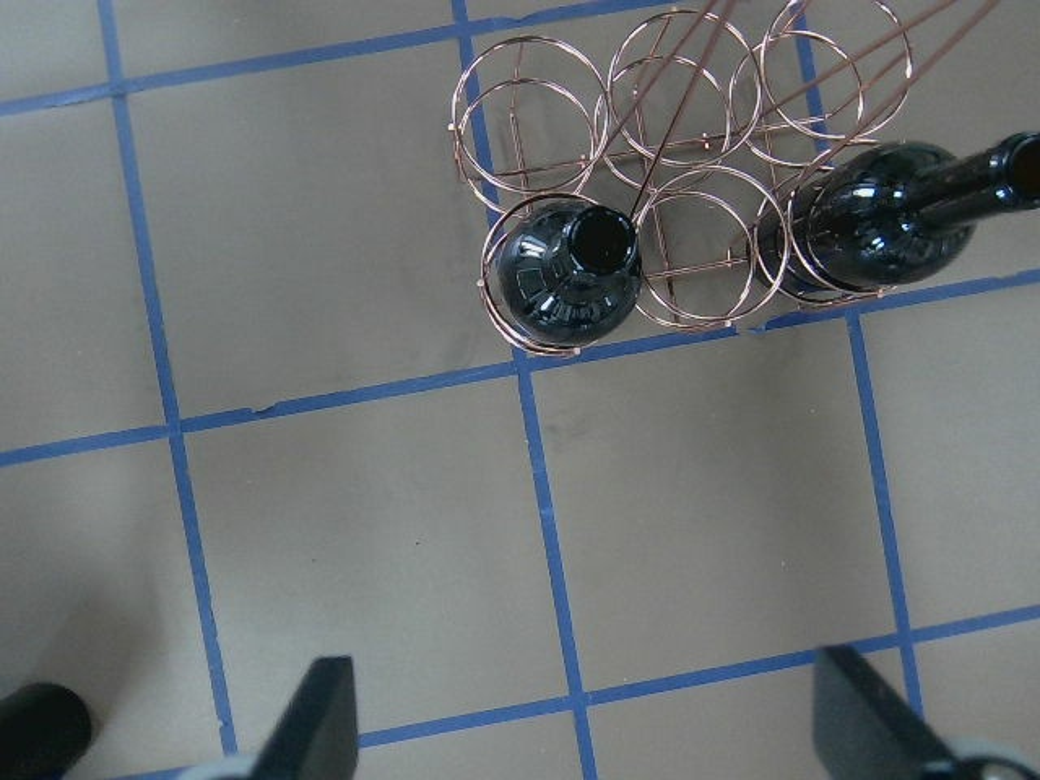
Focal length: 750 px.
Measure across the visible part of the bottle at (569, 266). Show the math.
Real size: about 7.0 cm
Opposite edges: (553, 202), (589, 342)
Apparent size = sqrt((589 - 553)^2 + (342 - 202)^2) = 145 px
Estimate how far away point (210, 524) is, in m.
0.523
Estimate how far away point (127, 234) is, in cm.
51.9
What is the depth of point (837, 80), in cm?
53.8
